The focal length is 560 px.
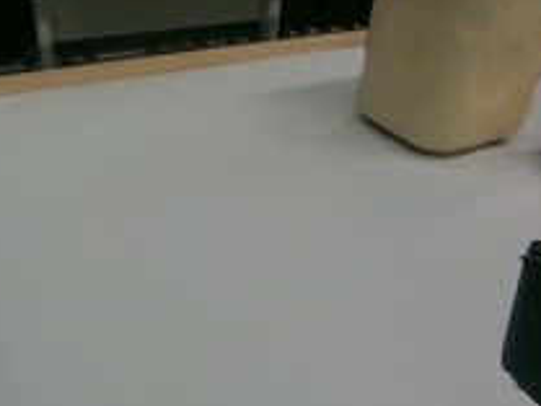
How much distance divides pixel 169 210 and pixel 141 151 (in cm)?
6.7

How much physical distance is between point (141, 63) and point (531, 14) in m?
0.322

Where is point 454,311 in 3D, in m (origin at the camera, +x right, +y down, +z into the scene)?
(0.074, 0.045, 0.243)

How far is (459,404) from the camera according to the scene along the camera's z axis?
203 millimetres

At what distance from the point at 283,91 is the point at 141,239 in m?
0.207

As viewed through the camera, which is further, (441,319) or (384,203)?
(384,203)

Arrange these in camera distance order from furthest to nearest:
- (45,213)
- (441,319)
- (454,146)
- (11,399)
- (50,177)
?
(454,146) → (50,177) → (45,213) → (441,319) → (11,399)

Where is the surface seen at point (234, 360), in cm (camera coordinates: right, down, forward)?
(-1.4, 5.9, 20.6)

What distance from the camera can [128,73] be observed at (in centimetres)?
49.1

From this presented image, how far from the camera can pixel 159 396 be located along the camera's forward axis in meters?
0.188

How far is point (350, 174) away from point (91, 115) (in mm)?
175

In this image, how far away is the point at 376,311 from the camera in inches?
9.34

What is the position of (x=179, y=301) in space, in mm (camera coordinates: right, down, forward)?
(-38, 41, 229)

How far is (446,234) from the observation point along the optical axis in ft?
0.954

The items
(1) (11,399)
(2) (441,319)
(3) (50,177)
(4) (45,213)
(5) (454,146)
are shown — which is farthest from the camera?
(5) (454,146)

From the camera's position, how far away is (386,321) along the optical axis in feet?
0.765

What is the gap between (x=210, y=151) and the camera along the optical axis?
0.342 metres

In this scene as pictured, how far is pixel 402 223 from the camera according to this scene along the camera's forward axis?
11.59 inches

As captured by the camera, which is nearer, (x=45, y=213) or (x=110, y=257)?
(x=110, y=257)

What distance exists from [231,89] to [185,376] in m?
0.272

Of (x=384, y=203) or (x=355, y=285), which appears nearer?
(x=355, y=285)

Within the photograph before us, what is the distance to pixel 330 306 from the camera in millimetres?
237

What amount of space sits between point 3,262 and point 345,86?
296 mm
